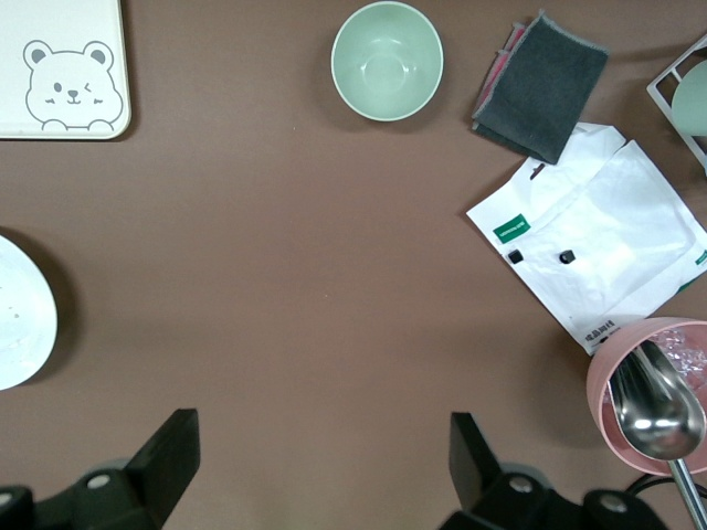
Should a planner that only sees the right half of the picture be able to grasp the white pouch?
yes

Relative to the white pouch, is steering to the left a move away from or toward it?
away from

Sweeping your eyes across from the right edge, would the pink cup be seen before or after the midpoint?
before

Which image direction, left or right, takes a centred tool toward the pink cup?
right

